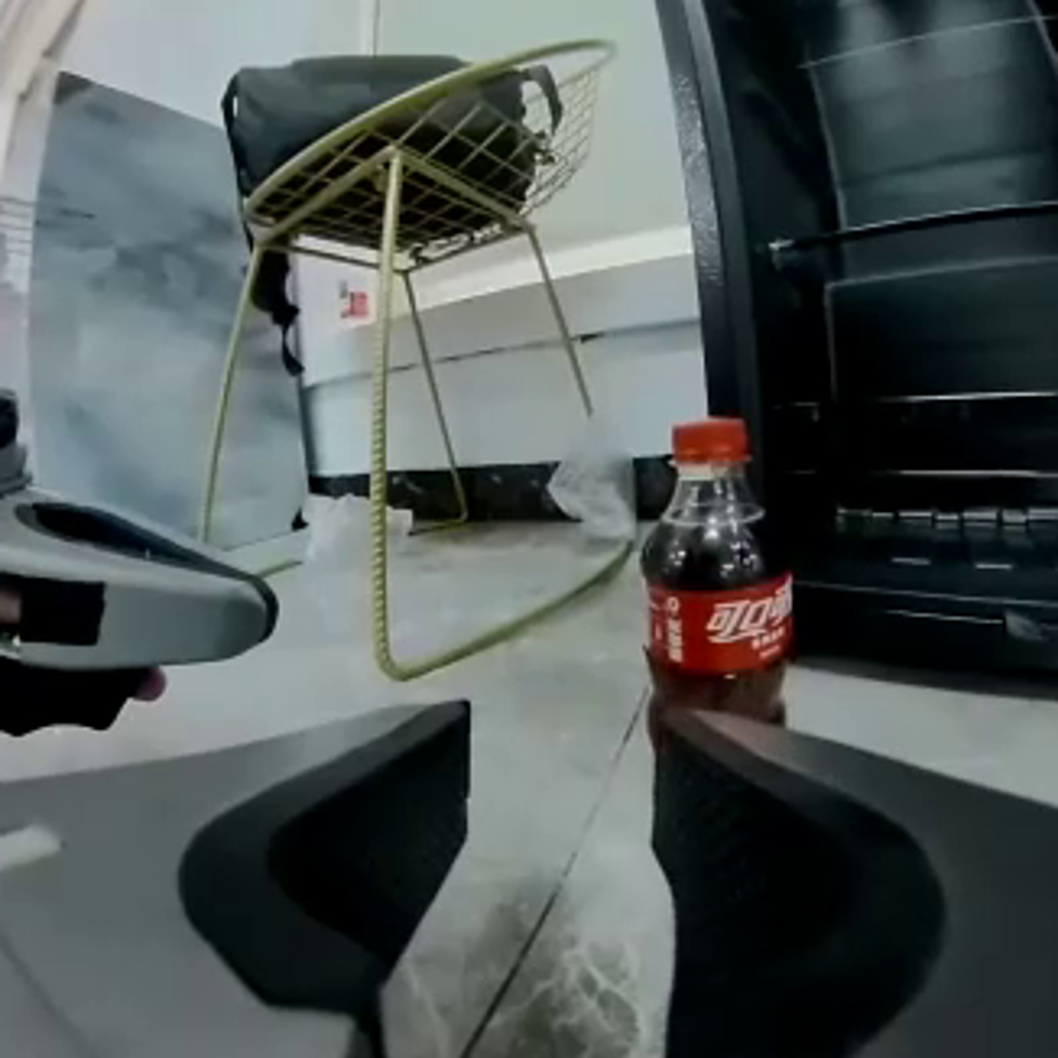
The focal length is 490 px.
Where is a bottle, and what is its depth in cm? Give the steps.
Location: (715, 589)
Opposite edges: (647, 582), (787, 576)
Apparent span = √((787 − 647)² + (582 − 576)²) = 140 px
Actual span ≈ 5.5 cm
Depth = focal length × actual span ÷ apparent span = 490 × 5.5 ÷ 140 = 19.2 cm
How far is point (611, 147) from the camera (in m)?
0.91
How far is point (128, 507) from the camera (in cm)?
61.8
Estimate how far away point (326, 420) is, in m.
0.98
